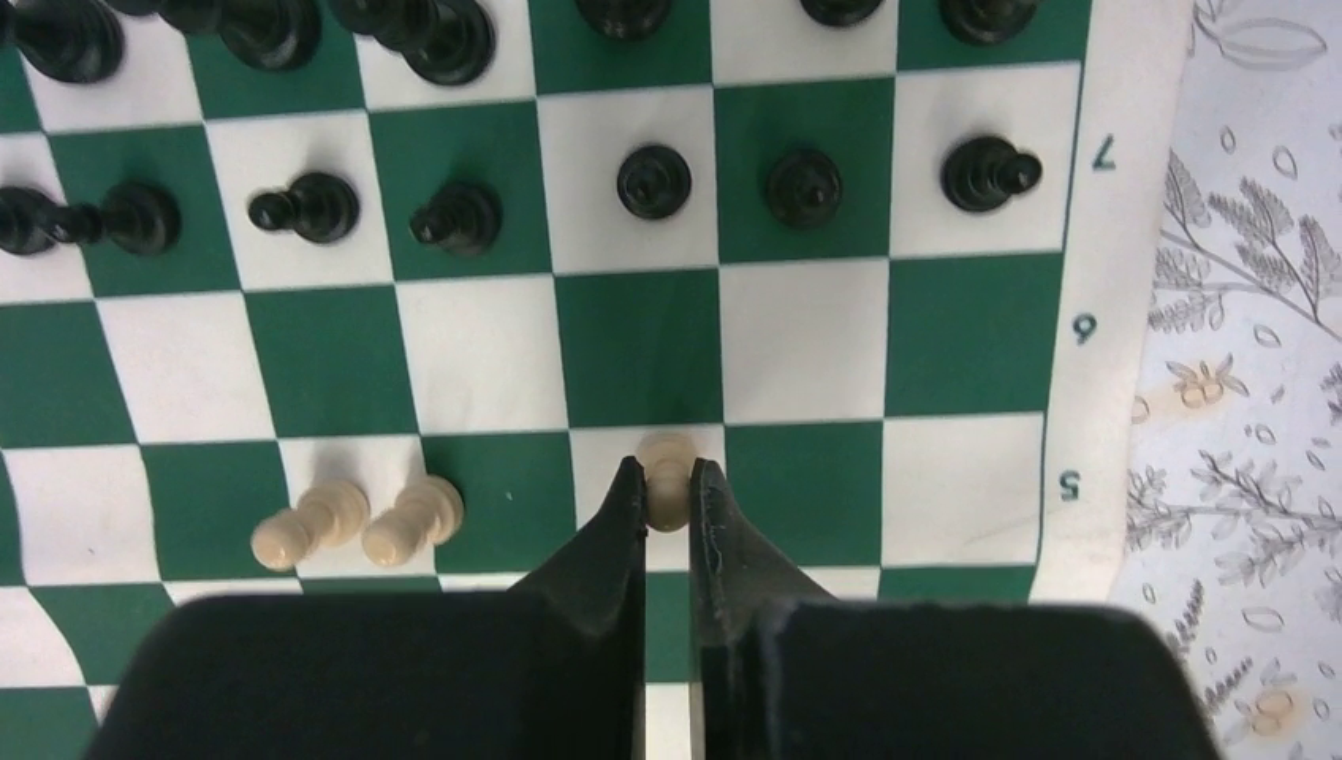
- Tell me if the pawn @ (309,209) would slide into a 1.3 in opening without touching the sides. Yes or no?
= Yes.
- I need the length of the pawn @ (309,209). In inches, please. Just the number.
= 0.9
